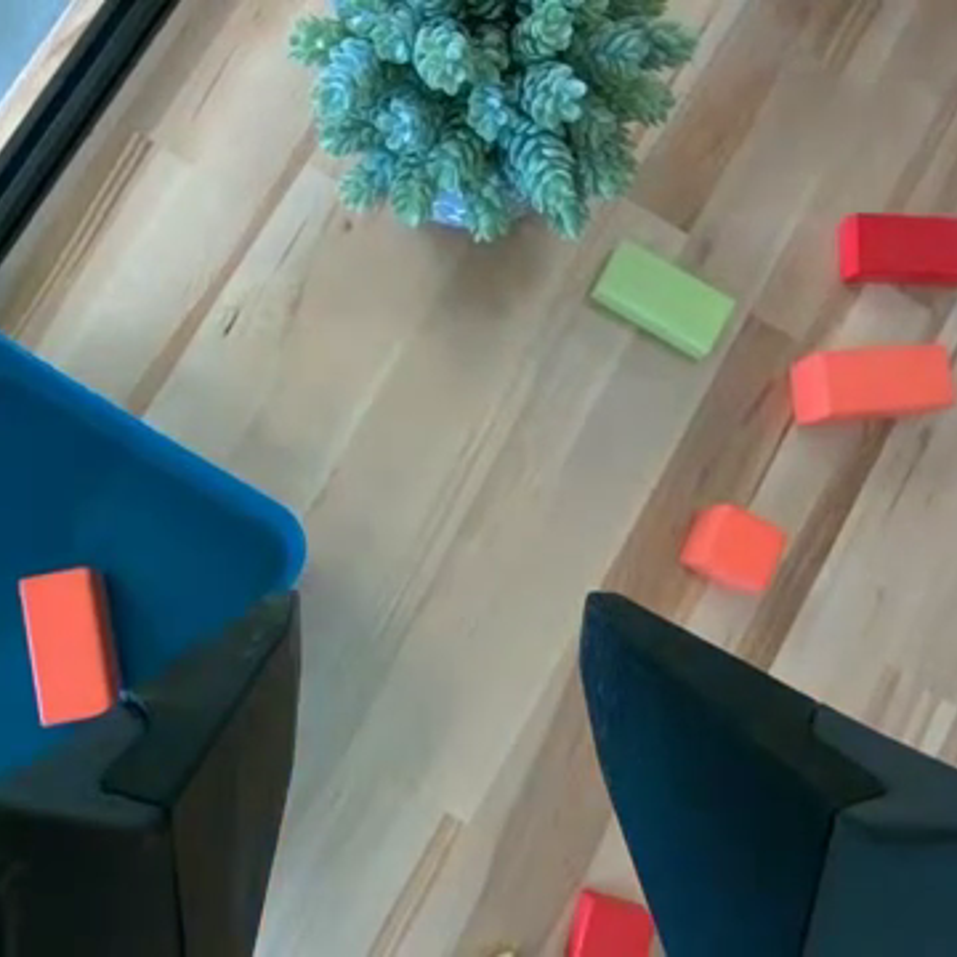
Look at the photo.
To bring the yellow-green block at (652, 293) to the middle of the view, should the viewport pan left or right?
Answer: right
A gripper sweeps horizontally across the image from the left edge to the right edge. Which does it pass first, the orange-red block at (67, 623) or the yellow-green block at (652, 293)?
Answer: the orange-red block
In a mirror-image copy of this picture, where would the orange-red block at (67, 623) be relative to the red block at (913, 251): left or right?
Answer: right
Pushing it away from the image centre, which direction does the red block at (913, 251) go: left or right?
Answer: right
